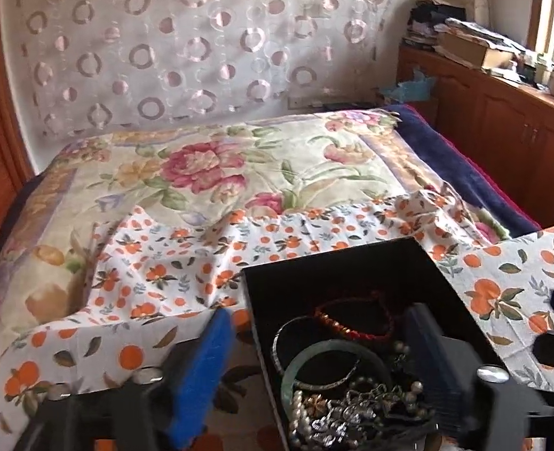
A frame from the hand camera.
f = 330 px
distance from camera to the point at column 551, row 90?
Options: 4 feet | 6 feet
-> 4 feet
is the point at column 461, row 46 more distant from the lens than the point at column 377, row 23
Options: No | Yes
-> No
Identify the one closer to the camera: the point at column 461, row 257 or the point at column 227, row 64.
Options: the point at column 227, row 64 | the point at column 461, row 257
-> the point at column 461, row 257
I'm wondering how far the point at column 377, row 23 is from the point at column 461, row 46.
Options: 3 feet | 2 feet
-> 2 feet
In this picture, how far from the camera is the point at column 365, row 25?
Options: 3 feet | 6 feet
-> 6 feet
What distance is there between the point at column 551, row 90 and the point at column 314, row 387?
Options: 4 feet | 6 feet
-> 6 feet
